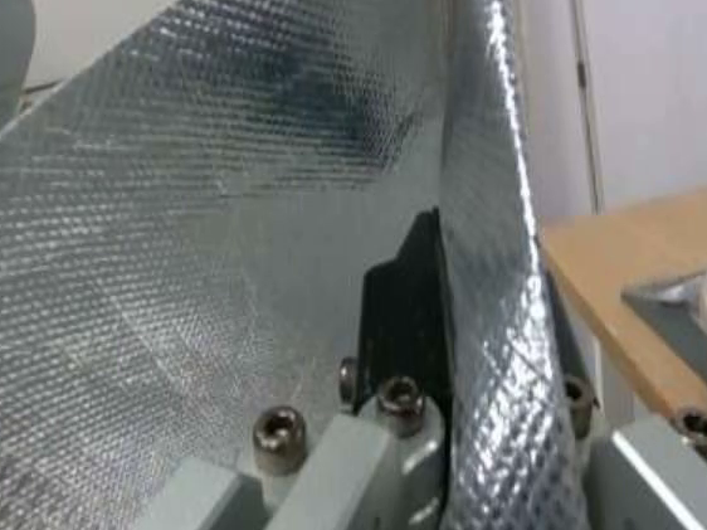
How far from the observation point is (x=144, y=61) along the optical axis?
0.15 meters

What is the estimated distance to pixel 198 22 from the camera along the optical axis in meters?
0.14

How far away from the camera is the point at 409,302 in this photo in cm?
11.7

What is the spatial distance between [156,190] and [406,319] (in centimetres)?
7.4

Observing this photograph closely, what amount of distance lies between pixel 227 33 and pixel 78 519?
0.323 ft

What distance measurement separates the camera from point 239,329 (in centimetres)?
16.8

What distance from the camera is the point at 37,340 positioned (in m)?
0.15

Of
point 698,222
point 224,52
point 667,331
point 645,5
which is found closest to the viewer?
point 224,52

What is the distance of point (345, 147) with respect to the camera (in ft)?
0.52

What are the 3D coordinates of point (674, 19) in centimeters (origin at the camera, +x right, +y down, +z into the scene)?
(67.7, -38.6, 121.3)

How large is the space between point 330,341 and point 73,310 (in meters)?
0.07

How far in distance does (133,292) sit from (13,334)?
2.8 cm

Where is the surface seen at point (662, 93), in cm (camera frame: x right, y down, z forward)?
(66.4, -27.5, 124.7)

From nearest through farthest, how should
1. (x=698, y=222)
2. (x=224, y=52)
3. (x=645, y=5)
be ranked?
(x=224, y=52) < (x=698, y=222) < (x=645, y=5)

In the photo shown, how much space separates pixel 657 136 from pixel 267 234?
4.305ft

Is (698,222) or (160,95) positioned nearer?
(160,95)

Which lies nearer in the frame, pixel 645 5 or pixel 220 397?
pixel 220 397

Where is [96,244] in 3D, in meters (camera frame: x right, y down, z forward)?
(-0.063, -0.004, 0.155)

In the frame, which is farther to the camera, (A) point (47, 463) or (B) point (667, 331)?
(B) point (667, 331)

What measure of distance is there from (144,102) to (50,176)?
0.03 metres

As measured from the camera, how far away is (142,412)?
16.5 centimetres

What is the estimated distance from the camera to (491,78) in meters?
0.12

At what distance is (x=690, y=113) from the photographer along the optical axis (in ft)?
4.09
